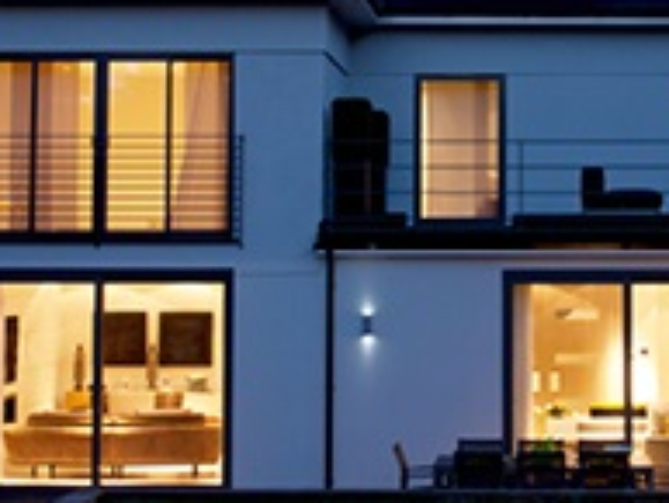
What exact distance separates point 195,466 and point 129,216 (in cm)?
266

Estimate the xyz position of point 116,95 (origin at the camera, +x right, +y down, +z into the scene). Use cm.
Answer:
(-223, -161, 1608)

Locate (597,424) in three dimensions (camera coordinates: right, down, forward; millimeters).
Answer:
(2723, 1801, 15550)

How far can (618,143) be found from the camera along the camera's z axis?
17.0 metres

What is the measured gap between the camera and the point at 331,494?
13.4 m

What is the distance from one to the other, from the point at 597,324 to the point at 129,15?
5773mm

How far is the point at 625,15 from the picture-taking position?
16724 mm

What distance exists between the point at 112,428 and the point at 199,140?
3.07 metres

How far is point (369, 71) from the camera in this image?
17.4m

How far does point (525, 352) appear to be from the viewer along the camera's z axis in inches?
616

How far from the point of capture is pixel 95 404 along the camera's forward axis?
52.1 ft

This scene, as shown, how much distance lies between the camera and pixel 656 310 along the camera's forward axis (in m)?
15.4

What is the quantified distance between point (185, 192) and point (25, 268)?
1.79 m

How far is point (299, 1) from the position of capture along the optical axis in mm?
15542

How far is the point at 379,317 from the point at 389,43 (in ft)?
11.4

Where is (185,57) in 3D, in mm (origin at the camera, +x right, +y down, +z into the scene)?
(-1512, -1992, 15878)

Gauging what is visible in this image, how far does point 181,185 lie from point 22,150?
1.68m

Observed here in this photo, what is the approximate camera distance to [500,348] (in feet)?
50.9
